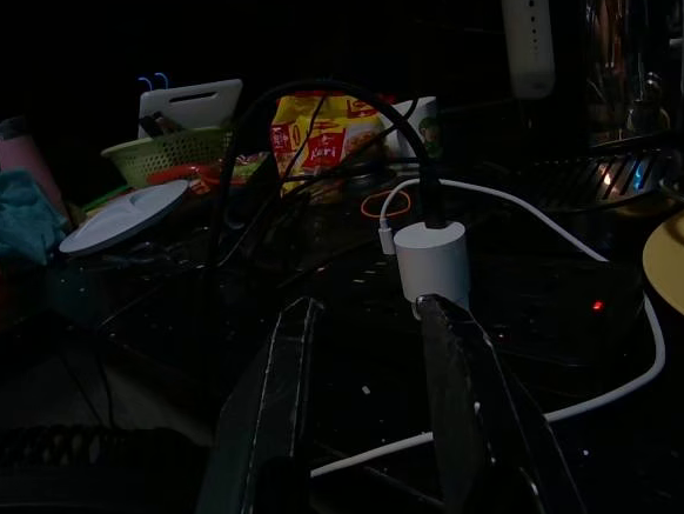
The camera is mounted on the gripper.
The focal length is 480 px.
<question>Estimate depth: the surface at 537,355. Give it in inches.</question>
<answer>Approximately 7.8 in.</answer>
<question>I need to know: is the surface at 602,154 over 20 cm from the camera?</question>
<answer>yes</answer>
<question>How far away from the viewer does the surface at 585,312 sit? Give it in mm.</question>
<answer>Approximately 214 mm.</answer>
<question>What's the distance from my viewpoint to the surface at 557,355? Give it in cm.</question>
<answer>It's roughly 19.5 cm from the lens.</answer>
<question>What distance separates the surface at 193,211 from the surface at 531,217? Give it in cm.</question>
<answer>Roughly 48.6 cm in a straight line.</answer>
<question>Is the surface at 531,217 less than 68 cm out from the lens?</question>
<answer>yes</answer>
